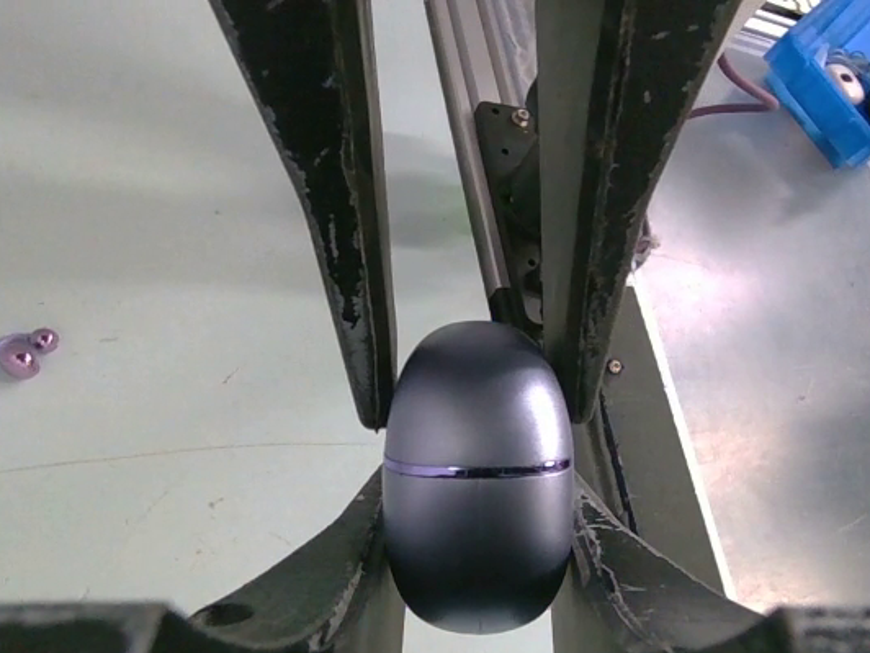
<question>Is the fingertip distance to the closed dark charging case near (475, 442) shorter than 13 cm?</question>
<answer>Yes</answer>
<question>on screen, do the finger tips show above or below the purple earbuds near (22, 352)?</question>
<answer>Below</answer>
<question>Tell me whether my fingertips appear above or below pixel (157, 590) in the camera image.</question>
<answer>Above</answer>
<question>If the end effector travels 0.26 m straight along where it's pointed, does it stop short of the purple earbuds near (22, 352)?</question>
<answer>No</answer>
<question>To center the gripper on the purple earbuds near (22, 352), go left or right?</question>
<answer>left</answer>
